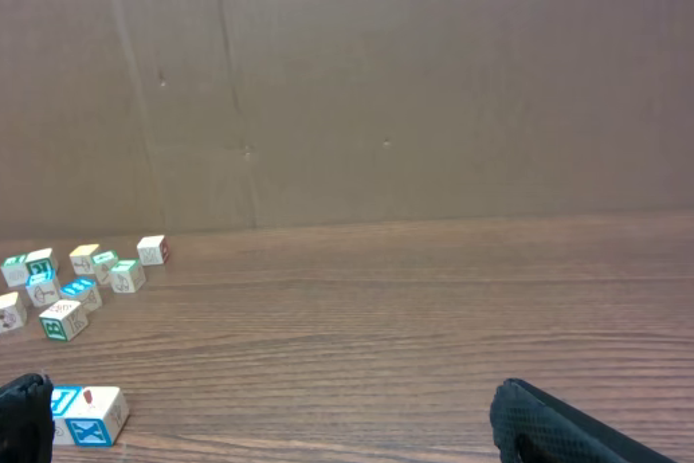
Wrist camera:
Which side of the soccer-ball block at pixel 129,277 would I tap, left or right as seen in the image, to move it farther from the cream lettered block at pixel 7,310?
Answer: left
If the cream lettered block at pixel 7,310 and the soccer-ball block at pixel 129,277 got mixed up and traded places, where would the cream lettered block at pixel 7,310 sit relative to the soccer-ball block at pixel 129,277 afterward, right or left?
Answer: right
